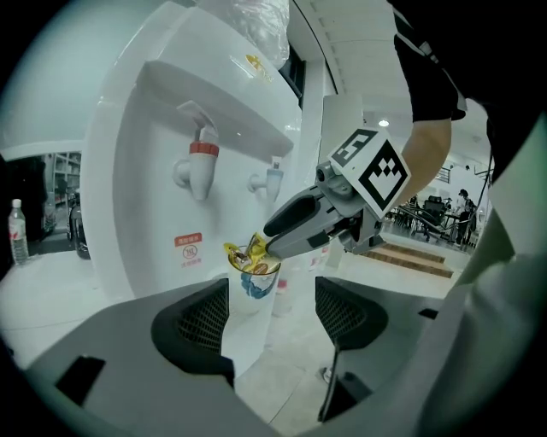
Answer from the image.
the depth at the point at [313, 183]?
around 134 cm
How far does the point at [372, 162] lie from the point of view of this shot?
around 10 cm
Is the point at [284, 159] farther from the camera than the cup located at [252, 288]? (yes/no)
yes
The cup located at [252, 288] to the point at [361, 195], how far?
around 18 cm
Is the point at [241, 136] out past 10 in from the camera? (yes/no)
no
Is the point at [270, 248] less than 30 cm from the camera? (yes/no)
yes
